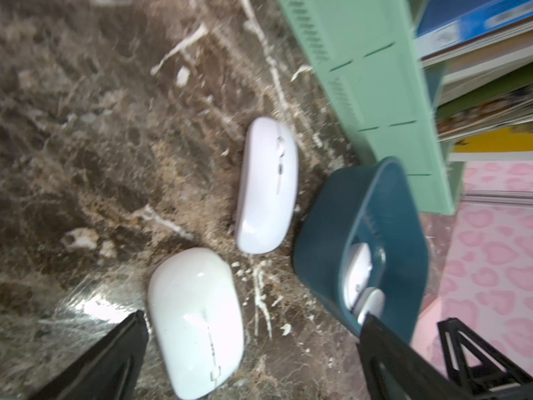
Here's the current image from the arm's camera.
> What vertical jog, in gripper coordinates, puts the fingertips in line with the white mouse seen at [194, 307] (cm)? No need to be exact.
4 cm down
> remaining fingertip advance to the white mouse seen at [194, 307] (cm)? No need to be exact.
4 cm
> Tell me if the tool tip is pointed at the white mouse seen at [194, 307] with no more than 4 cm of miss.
no
